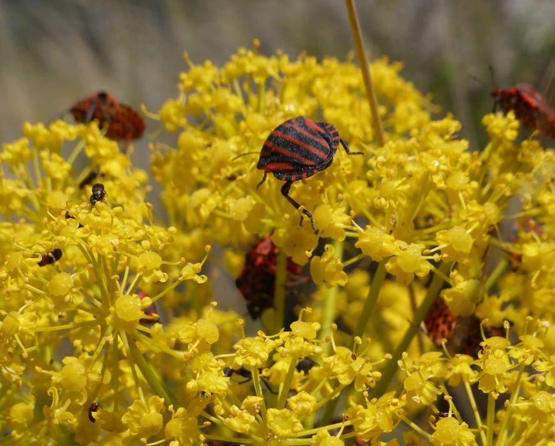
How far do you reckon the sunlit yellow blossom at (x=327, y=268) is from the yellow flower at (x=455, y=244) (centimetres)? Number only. 1.4
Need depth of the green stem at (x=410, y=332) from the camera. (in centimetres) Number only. 11.1
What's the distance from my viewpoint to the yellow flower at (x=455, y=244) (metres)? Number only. 0.104
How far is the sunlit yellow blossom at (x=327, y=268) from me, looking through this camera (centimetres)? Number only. 10.6
